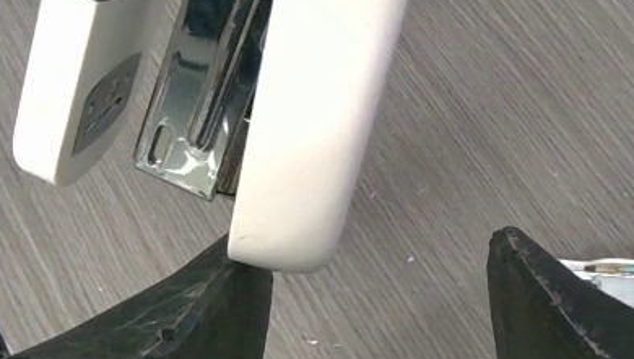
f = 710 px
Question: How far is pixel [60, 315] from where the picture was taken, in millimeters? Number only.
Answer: 329

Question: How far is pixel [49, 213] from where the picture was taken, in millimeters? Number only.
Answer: 342

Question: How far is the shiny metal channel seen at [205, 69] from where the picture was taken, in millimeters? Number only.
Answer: 102

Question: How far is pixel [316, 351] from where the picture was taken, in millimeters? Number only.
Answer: 310

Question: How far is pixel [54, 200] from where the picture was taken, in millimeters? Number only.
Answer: 344

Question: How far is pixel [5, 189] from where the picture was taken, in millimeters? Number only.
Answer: 348

